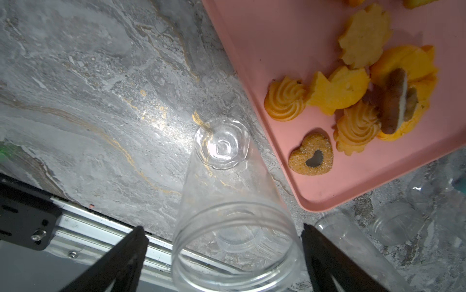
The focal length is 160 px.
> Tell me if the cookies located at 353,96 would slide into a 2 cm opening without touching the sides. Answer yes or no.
No.
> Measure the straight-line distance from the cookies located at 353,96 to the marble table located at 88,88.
24.3 cm.
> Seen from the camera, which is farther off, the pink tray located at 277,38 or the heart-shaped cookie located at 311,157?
The heart-shaped cookie.
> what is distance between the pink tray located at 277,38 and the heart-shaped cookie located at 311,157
11.9 cm.
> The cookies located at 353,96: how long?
5.7 cm.
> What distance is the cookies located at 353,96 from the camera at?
14.8 cm.
